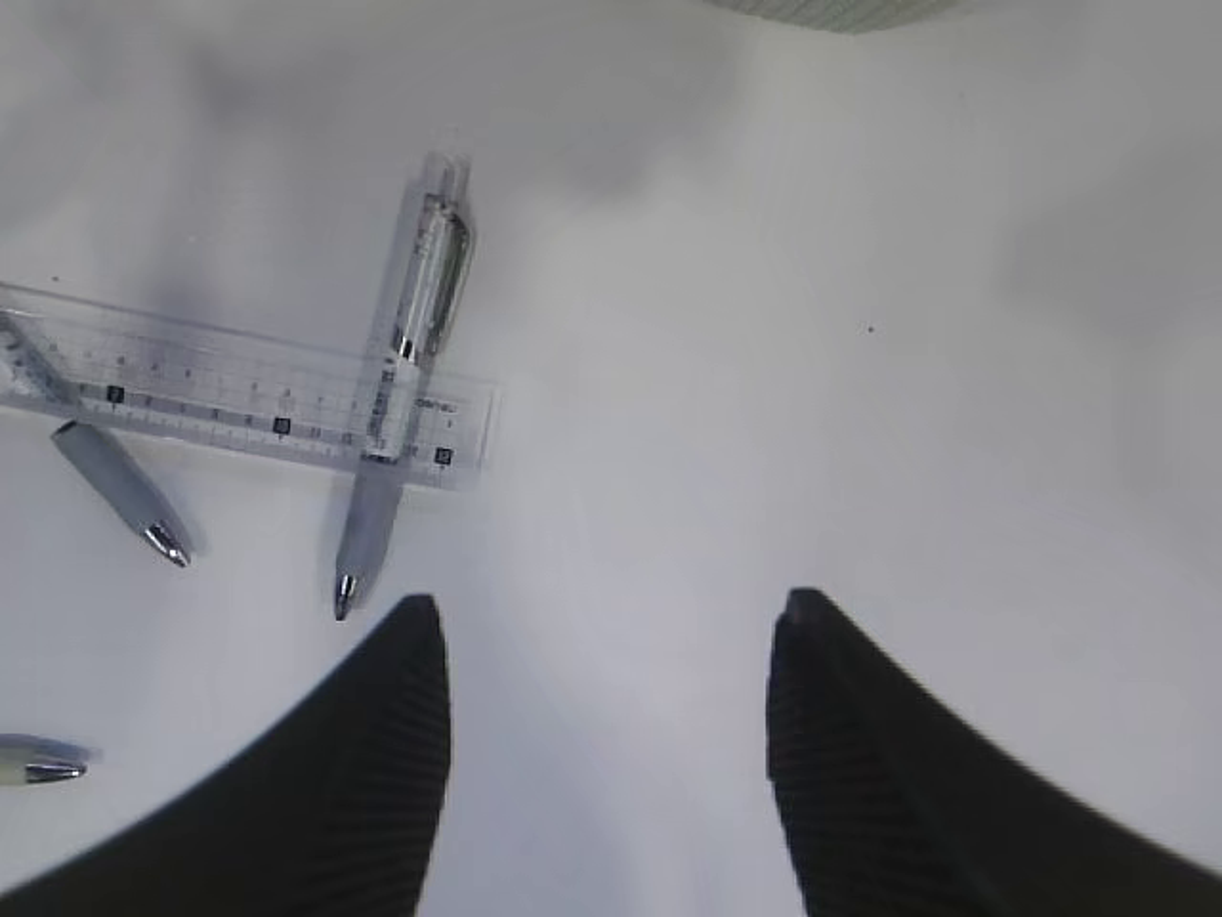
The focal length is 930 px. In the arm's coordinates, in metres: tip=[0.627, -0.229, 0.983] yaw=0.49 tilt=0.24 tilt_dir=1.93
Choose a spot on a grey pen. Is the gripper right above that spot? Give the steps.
Grey pen: pixel (434, 277)
Spot straight below the gripper: (576, 388)
Offset right in the image ≈ -0.044 m
Offset up in the image ≈ 0.036 m
Image right, in the arm's axes = (cos(yaw), sin(yaw)) = (cos(0.49), sin(0.49)) = (0.882, 0.471)
Image up, in the arm's axes = (-sin(yaw), cos(yaw)) = (-0.471, 0.882)
Move = offset right × image right + offset up × image up = -0.044 × (0.882, 0.471) + 0.036 × (-0.471, 0.882) = (-0.056, 0.011) m
Target = tip + move = (0.627, -0.229) + (-0.056, 0.011) = (0.571, -0.218) m
Length of the move = √((-0.056)² + 0.011²) = 0.057 m
Lined up (within 0.02 m)? 0.057 ≥ 0.02, so no
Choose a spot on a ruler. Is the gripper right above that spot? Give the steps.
Ruler: pixel (197, 383)
Spot straight below the gripper: (576, 388)
Offset right in the image ≈ -0.116 m
Offset up in the image ≈ 0.004 m
Image right, in the arm's axes = (cos(yaw), sin(yaw)) = (cos(0.49), sin(0.49)) = (0.882, 0.471)
Image up, in the arm's axes = (-sin(yaw), cos(yaw)) = (-0.471, 0.882)
Move = offset right × image right + offset up × image up = -0.116 × (0.882, 0.471) + 0.004 × (-0.471, 0.882) = (-0.104, -0.051) m
Target = tip + move = (0.627, -0.229) + (-0.104, -0.051) = (0.523, -0.280) m
Length of the move = √((-0.104)² + (-0.051)²) = 0.116 m
Lined up (within 0.02 m)? 0.116 ≥ 0.02, so no
